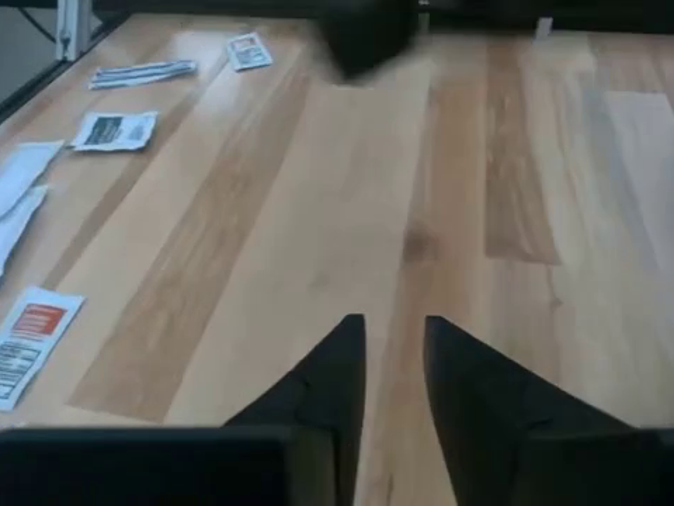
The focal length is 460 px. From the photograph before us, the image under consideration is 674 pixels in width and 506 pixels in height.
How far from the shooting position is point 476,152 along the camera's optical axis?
0.979ft

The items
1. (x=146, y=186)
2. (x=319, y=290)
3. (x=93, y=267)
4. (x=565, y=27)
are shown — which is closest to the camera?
(x=319, y=290)

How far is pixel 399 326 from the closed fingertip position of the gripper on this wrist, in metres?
0.110

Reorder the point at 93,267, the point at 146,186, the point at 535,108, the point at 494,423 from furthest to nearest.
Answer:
1. the point at 535,108
2. the point at 146,186
3. the point at 93,267
4. the point at 494,423

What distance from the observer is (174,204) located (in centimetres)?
28.4

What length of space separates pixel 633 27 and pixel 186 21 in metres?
0.426

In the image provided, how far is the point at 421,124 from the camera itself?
32.3 cm

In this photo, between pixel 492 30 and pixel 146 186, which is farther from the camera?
pixel 492 30

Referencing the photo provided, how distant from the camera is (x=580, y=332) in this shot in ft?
0.678

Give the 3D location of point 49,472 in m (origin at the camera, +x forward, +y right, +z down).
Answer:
(0.036, -0.023, 0.017)

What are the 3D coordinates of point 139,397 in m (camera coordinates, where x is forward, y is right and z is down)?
(0.202, -0.086, 0.063)

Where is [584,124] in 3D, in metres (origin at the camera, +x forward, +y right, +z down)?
(0.311, 0.173, -0.090)

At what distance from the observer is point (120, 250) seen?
0.260 metres

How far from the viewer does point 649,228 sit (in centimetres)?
24.5

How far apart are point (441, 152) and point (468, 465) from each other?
9.88 inches

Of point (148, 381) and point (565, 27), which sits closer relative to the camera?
point (148, 381)

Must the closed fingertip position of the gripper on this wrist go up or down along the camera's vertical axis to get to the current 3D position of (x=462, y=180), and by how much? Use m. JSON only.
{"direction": "up", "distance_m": 0.063}

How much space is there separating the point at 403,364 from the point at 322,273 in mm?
66

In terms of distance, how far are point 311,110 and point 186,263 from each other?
0.159 meters

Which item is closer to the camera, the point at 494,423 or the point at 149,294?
the point at 494,423

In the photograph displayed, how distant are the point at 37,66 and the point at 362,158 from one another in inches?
12.81

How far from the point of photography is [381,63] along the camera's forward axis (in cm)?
15.2

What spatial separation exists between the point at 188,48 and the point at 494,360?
0.438 metres

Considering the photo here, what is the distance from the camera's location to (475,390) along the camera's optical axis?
7.2 cm

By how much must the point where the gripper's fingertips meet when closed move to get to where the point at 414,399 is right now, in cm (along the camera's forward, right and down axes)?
(8.3, 1.9, 4.4)

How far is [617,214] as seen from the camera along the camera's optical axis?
25.3 centimetres

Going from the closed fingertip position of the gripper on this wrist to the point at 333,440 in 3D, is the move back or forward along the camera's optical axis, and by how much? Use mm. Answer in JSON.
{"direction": "back", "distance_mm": 51}
